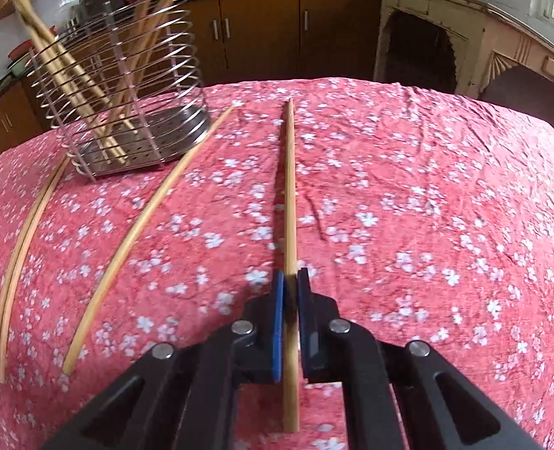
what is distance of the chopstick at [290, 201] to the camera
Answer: Approx. 0.159 m.
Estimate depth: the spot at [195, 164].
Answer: Approx. 0.191 m.
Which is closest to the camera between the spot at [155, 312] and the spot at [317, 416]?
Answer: The spot at [317, 416].
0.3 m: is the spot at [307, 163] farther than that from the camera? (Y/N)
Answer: N.
